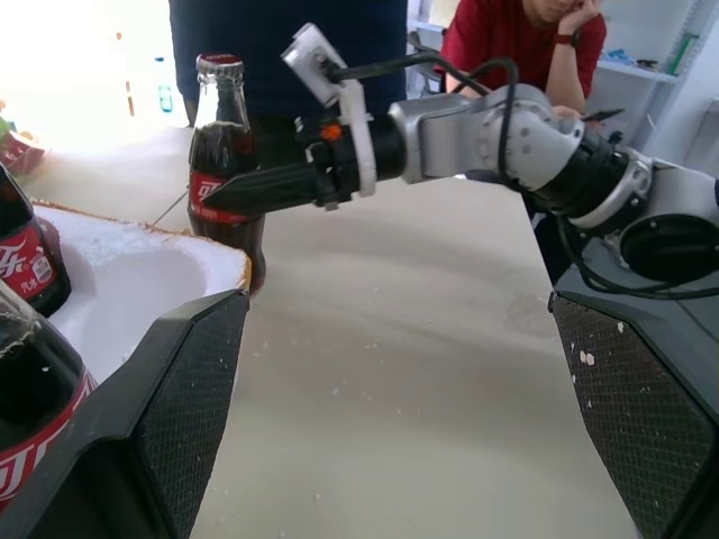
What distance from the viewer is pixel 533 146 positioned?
0.312 metres

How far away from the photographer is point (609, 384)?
0.079 meters

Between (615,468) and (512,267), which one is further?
(512,267)

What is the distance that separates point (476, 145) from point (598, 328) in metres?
0.265

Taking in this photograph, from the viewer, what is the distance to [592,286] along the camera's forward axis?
38.8cm

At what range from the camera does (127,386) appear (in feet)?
0.205

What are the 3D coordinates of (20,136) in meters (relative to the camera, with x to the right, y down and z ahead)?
(-0.344, -0.137, 0.443)

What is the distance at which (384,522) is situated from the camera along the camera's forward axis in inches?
9.15

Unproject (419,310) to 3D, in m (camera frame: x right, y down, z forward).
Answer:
(0.051, 0.034, 0.375)

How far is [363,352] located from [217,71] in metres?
0.213

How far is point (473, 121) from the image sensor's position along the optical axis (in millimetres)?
315

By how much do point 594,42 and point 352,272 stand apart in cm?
102.8

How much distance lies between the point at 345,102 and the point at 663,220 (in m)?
0.240

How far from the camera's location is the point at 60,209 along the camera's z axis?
25.1 centimetres

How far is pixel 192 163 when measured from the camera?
299mm

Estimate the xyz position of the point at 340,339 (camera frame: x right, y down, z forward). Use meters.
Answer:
(-0.014, 0.052, 0.336)

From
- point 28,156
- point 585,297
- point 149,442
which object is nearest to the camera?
point 149,442

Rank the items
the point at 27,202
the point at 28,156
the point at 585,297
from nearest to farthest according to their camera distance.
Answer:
the point at 585,297
the point at 27,202
the point at 28,156

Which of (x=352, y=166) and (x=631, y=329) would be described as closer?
(x=631, y=329)

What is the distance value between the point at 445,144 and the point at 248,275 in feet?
0.578

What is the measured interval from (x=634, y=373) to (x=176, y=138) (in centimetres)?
64.8

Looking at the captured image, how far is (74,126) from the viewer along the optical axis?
58.8cm
